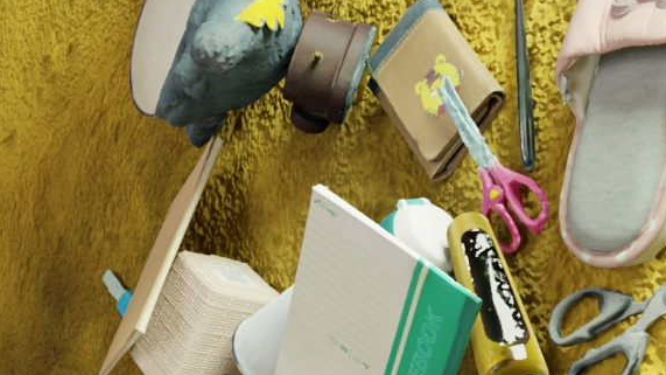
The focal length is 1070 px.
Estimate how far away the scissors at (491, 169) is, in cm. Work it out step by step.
Edge pixels: (442, 76), (533, 233)
Real size across the view ~ 12.4 cm
Size in pixels = sqrt((533 - 442)**2 + (233 - 76)**2) = 181 px
Distance = focal length * real size / size in pixels = 1070 * 12.4 / 181 = 73.3 cm
